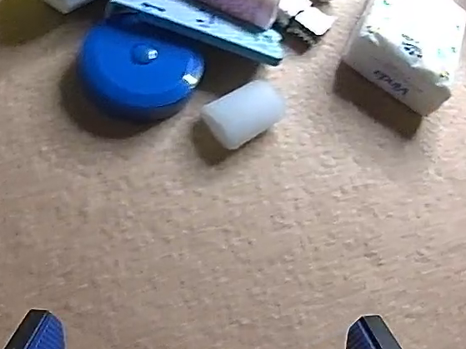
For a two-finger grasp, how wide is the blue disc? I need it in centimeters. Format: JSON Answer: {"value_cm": 4.7}
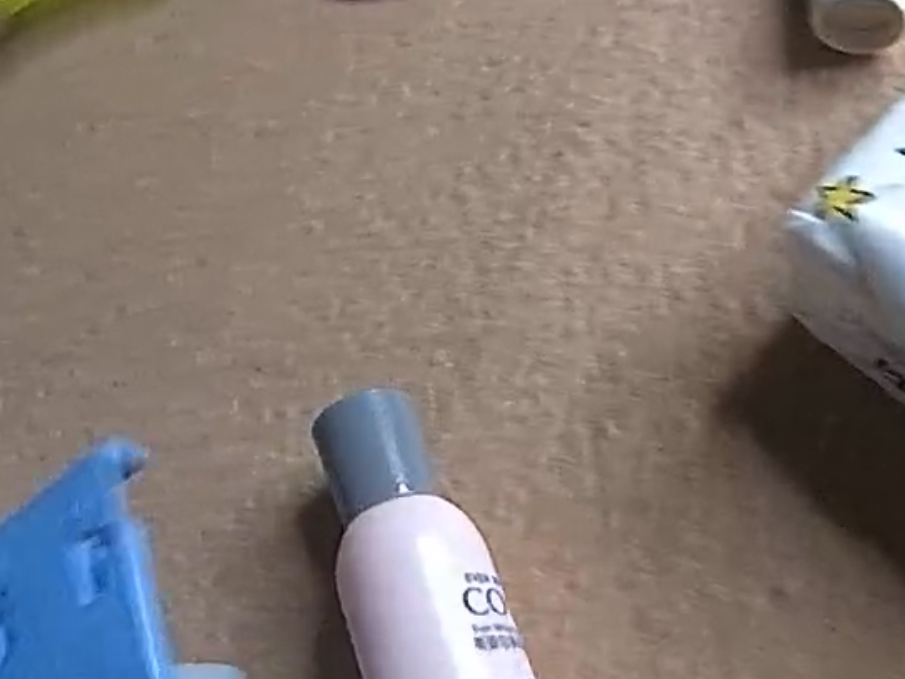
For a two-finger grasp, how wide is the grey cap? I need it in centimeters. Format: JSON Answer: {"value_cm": 1.4}
